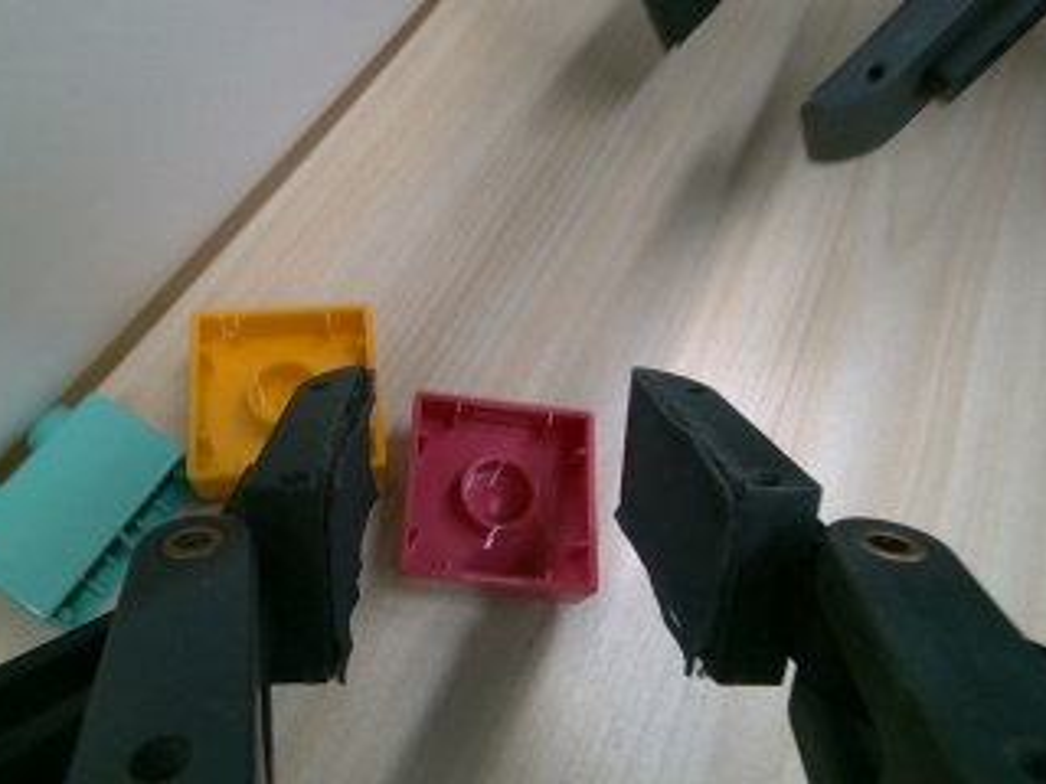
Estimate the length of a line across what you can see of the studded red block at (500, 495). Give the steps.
True span ≈ 3.1 cm
Edge pixels: (411, 486), (593, 506)
Apparent span = sqrt((593 - 411)^2 + (506 - 486)^2) = 183 px
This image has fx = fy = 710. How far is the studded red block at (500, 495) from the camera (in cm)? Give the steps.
Depth = focal length * true span / apparent span = 710 * 3.1 / 183 = 12.0 cm
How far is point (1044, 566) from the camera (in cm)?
13.7
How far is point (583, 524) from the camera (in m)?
0.12
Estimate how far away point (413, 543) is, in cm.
11.6
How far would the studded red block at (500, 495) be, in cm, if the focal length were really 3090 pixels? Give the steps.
Depth = focal length * true span / apparent span = 3090 * 3.1 / 183 = 52.3 cm
